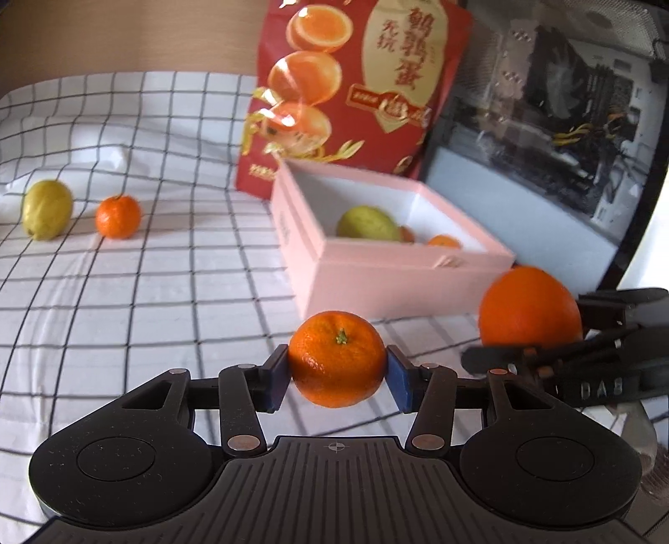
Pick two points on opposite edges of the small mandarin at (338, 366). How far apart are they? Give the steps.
Real size ≈ 4.4 cm
Edges: (331, 311), (344, 406)
Size in pixels = sqrt((344 - 331)^2 + (406 - 311)^2) = 96 px
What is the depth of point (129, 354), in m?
0.158
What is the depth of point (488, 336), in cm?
17.3
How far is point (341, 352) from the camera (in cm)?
12.9
